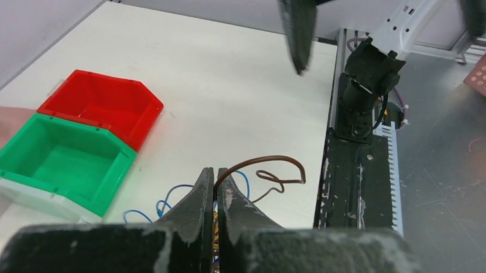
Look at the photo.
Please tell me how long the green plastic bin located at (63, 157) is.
18.5 centimetres.
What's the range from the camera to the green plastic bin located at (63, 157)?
50.3 centimetres.
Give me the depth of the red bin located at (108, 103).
57.2 centimetres.
